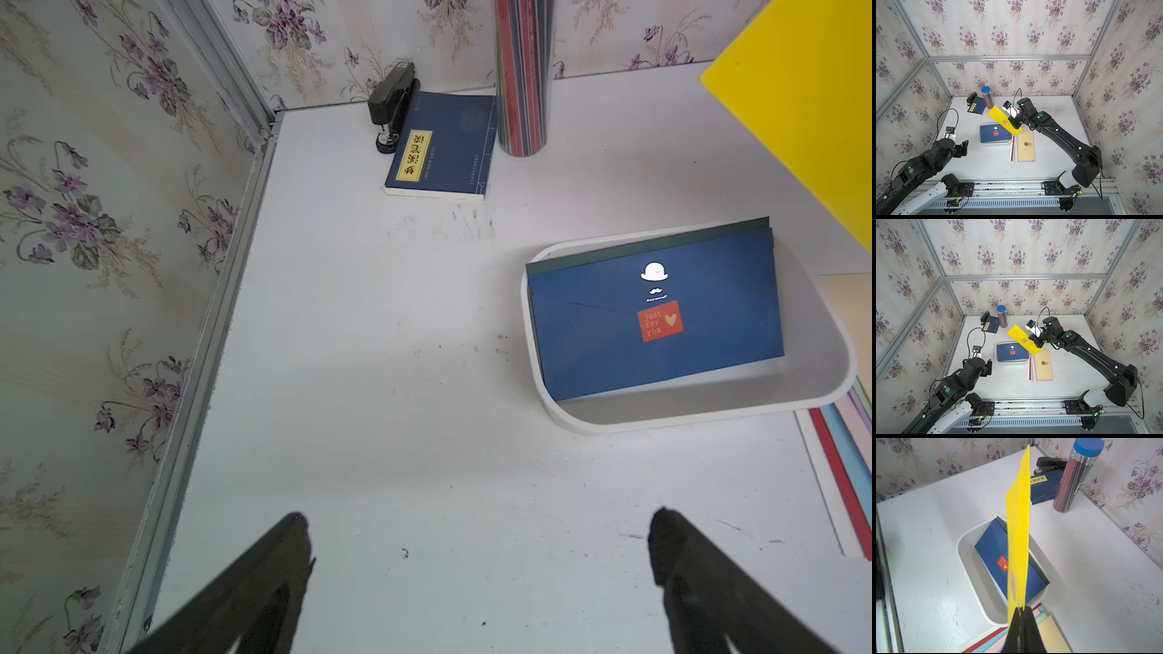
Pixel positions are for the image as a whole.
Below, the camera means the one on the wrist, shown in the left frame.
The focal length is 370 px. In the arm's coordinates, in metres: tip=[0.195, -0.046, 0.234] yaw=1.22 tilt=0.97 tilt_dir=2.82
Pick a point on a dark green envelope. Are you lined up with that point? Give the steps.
Dark green envelope: pixel (652, 243)
Spot straight below the gripper: (503, 535)
Error right in the image ≈ 0.129 m
Error up in the image ≈ 0.196 m
Image right, in the arm's axes = (cos(yaw), sin(yaw)) = (cos(1.22), sin(1.22)) = (0.344, 0.939)
Image up, in the arm's axes = (-sin(yaw), cos(yaw)) = (-0.939, 0.344)
Move = error right * image right + error up * image up = 0.129 * (0.344, 0.939) + 0.196 * (-0.939, 0.344) = (-0.140, 0.189) m
Target = tip + move = (0.195, -0.046) + (-0.140, 0.189) = (0.055, 0.143) m
Distance to move = sqrt((-0.140)^2 + 0.189^2) = 0.235 m
Lined up (within 0.02 m)? 0.235 >= 0.02, so no
